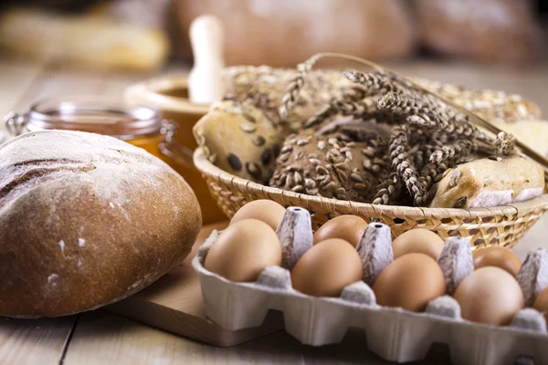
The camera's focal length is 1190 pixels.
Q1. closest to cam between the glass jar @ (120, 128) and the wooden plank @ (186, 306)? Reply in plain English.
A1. Looking at the glass jar @ (120, 128) and the wooden plank @ (186, 306), the camera sits closer to the wooden plank.

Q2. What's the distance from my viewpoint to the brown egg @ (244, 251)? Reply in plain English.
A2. The camera's distance to the brown egg @ (244, 251) comes out to 651mm.

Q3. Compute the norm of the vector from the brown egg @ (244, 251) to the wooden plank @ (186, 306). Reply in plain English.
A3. The wooden plank @ (186, 306) lies at a distance from the brown egg @ (244, 251) of about 62mm.

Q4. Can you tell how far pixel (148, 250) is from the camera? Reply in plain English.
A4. In this image, the depth of pixel (148, 250) is roughly 699mm.

